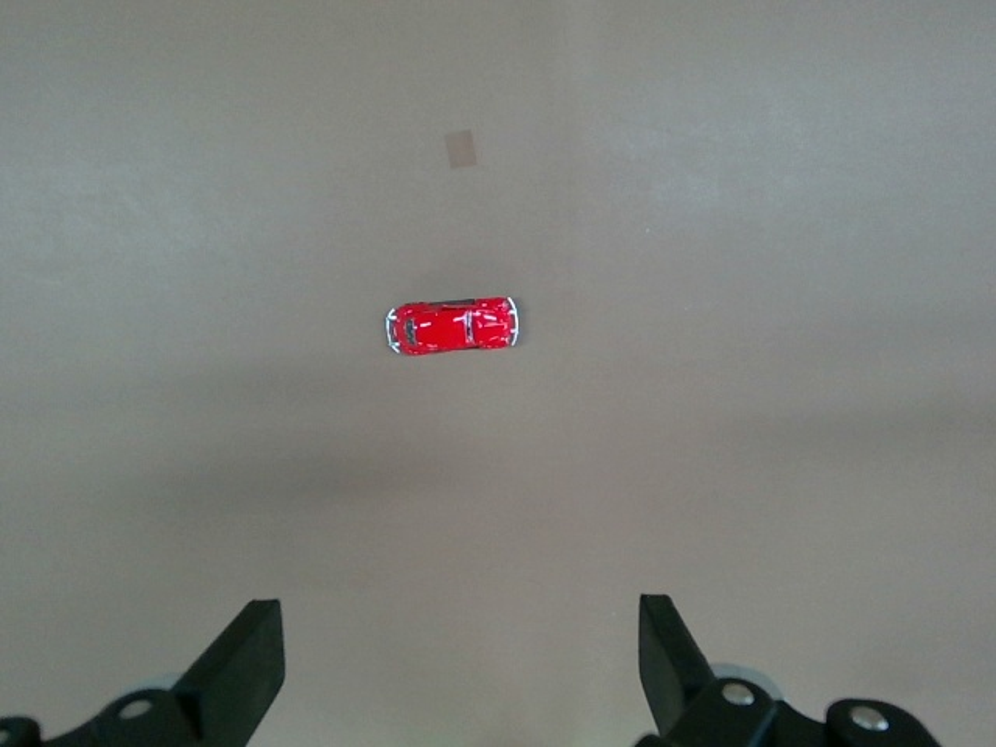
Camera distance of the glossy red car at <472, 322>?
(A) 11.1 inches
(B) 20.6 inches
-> B
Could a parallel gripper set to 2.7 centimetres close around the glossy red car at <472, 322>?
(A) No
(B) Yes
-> A
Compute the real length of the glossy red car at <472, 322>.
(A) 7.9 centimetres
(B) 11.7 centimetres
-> B
